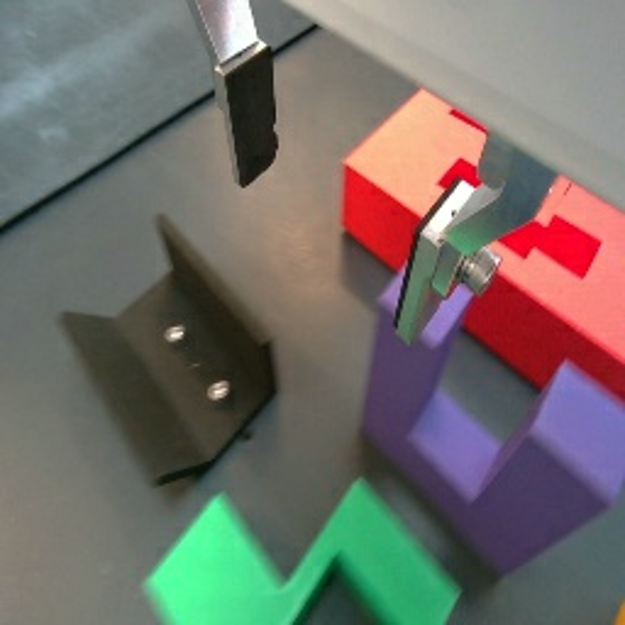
Seen from the camera, of the spot at x=421, y=404 and the spot at x=174, y=333 the further one is the spot at x=174, y=333.
Seen from the camera, of the spot at x=167, y=308 and the spot at x=518, y=518 the further one is the spot at x=167, y=308.
Seen from the camera, of the spot at x=64, y=299 and the spot at x=272, y=396 the further one is the spot at x=64, y=299.
The picture puts the spot at x=291, y=350 at a depth of 277mm.
A straight line from the spot at x=272, y=396 to the spot at x=174, y=333 would be 78mm long.
